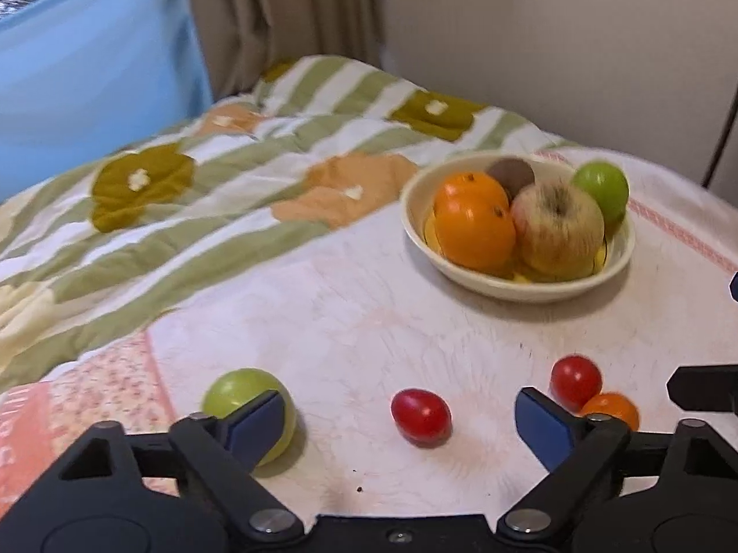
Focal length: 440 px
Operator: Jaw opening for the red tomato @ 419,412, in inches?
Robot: 1.2 in
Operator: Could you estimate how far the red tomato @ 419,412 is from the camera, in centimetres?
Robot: 22.9 cm
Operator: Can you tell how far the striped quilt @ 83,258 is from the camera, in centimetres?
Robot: 64.9 cm
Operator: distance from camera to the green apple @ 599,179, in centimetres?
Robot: 31.8 cm
